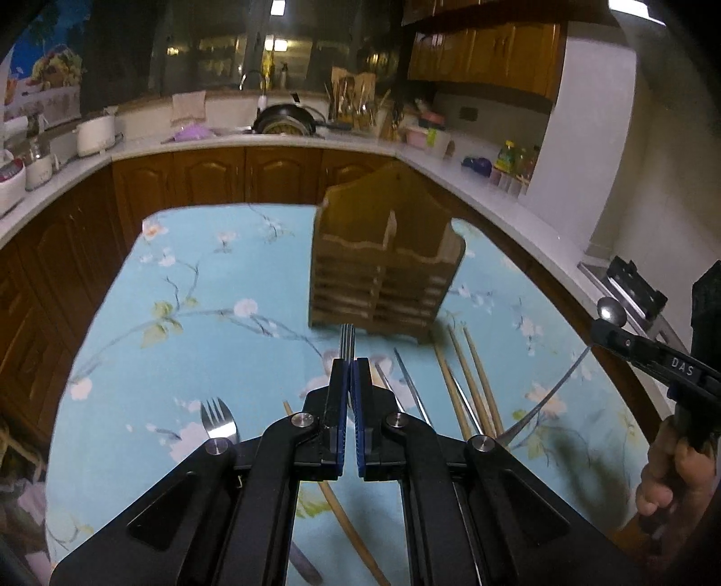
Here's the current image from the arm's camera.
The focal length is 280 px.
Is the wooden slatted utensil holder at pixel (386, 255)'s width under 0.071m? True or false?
False
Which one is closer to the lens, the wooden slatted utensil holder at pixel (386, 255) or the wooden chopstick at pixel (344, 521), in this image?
wooden chopstick
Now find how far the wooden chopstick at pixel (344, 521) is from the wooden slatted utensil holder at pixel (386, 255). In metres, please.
0.236
